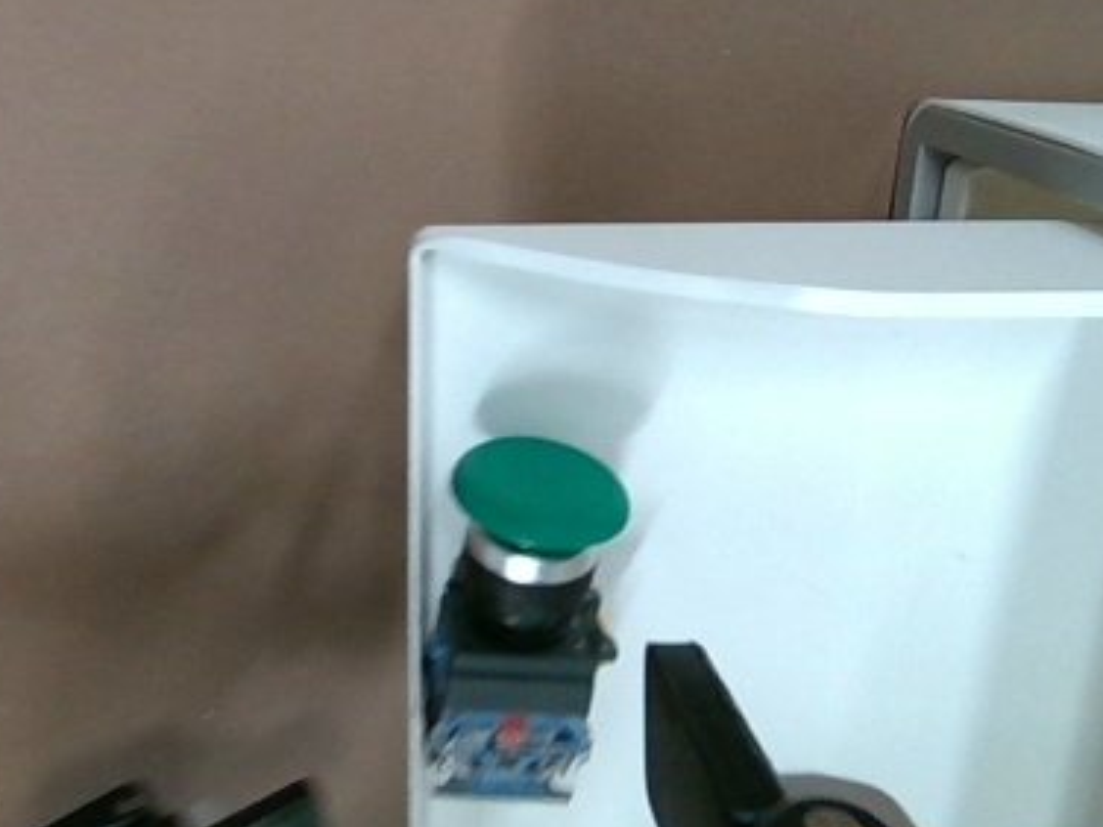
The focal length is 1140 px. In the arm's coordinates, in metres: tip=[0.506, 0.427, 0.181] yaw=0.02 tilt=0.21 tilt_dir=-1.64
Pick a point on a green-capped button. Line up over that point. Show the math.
Green-capped button: pixel (532, 491)
Spot straight below the gripper: (352, 264)
Offset right in the picture ≈ 0.041 m
Offset up in the picture ≈ -0.014 m
Picture right, in the arm's axes = (cos(yaw), sin(yaw)) = (cos(0.02), sin(0.02)) = (1.000, 0.020)
Picture up, in the arm's axes = (-sin(yaw), cos(yaw)) = (-0.020, 1.000)
Move = offset right × picture right + offset up × picture up = 0.041 × (1.000, 0.020) + (-0.014) × (-0.020, 1.000) = (0.041, -0.013) m
New position = tip + move = (0.506, 0.427) + (0.041, -0.013) = (0.547, 0.414) m
Distance to move = √(0.041² + (-0.013)²) = 0.043 m
Lined up before moving (within 0.02 m)? 0.043 ≥ 0.02, so no
